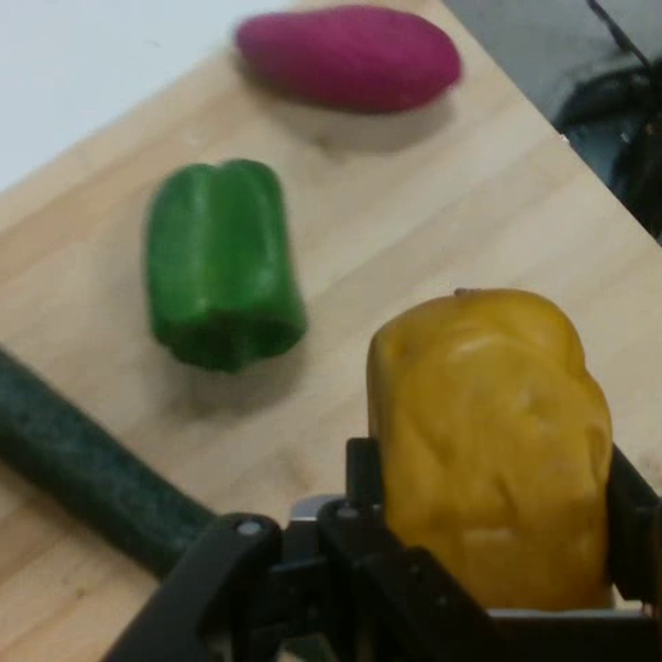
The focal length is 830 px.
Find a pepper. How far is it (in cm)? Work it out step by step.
Pixel: (222, 288)
Edges: (198, 165), (238, 372)
Apparent size = sqrt((238 - 198)^2 + (372 - 165)^2) = 211 px
Physical size: about 9.0 cm
Distance = focal length * physical size / apparent size = 830 * 9.0 / 211 = 35.4 cm
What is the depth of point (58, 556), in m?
0.370
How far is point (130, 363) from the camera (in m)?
0.392
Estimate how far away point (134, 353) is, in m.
0.394
